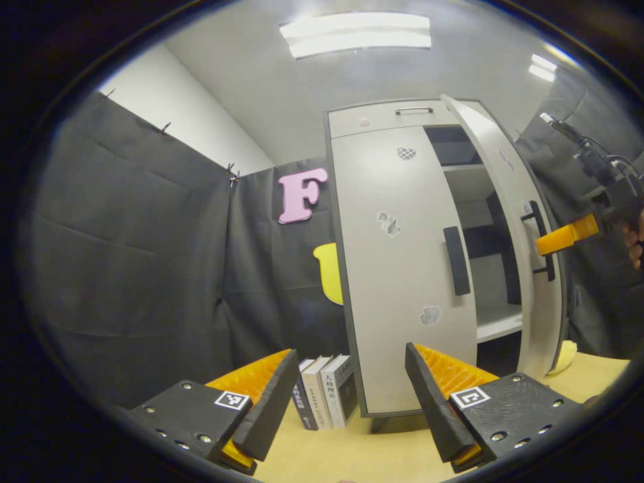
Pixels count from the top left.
depth reading for the shoe cabinet at (390, 267)	423 mm.
the spot at (241, 247) camera range	1124 mm.
measured distance the spot at (275, 140) to the shoe cabinet at (390, 267)	2554 mm.
depth of the spot at (267, 291)	1055 mm.
depth reading for the spot at (470, 194)	612 mm.
the spot at (275, 140) depth value	2364 mm.
